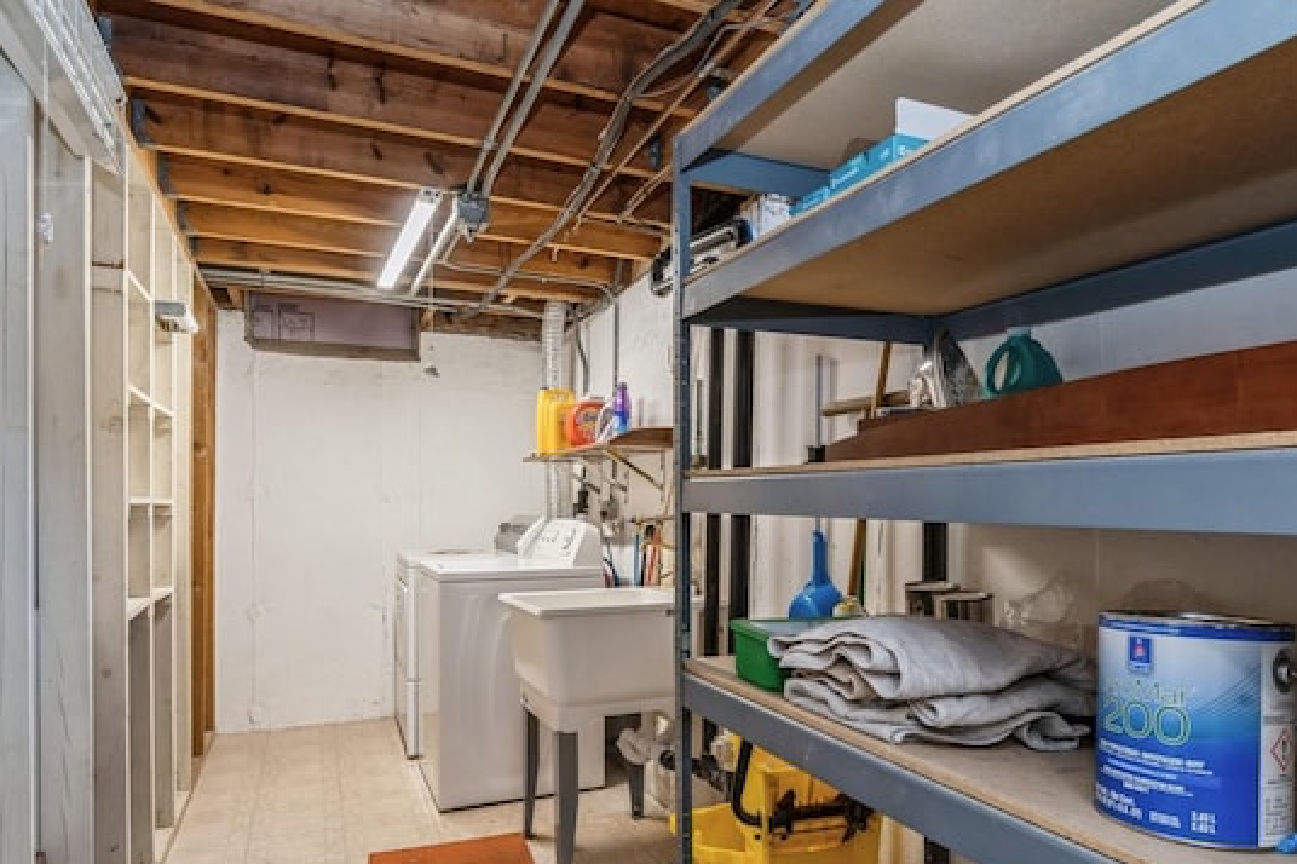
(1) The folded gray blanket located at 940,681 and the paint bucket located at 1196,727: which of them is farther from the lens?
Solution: the folded gray blanket
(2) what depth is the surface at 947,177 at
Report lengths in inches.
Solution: ~33.7 in
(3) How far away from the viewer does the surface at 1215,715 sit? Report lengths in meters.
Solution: ~0.750 m
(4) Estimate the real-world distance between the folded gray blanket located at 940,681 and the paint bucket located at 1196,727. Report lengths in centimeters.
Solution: ~26.9 cm
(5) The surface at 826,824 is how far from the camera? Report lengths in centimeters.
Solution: ~143.4 cm
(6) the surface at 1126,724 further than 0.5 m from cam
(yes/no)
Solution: yes
